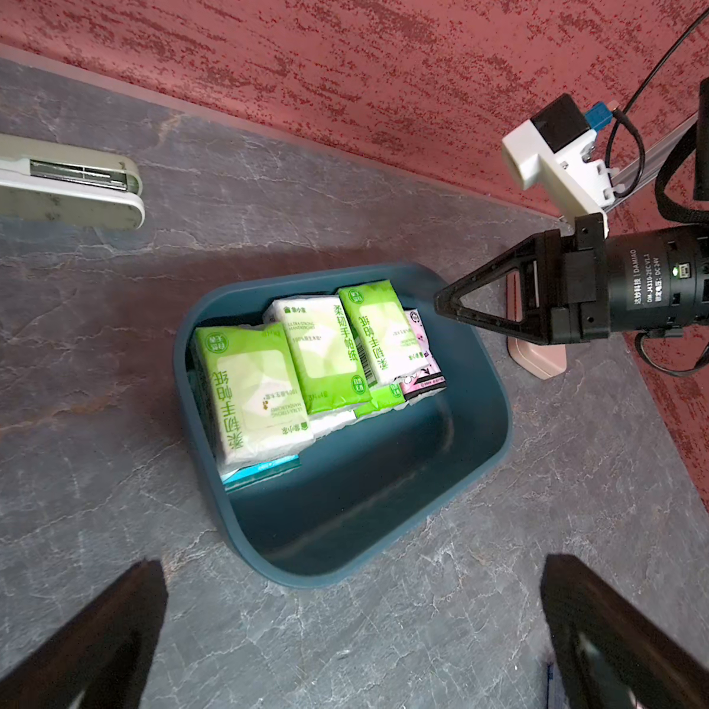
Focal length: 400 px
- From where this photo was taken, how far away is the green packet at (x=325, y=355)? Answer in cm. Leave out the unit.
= 25.8
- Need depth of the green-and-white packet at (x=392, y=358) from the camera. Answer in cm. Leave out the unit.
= 29.0
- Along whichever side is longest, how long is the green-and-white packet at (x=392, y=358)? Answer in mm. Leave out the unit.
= 73
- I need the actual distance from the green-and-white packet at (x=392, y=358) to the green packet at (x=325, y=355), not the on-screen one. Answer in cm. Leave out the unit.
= 5.6
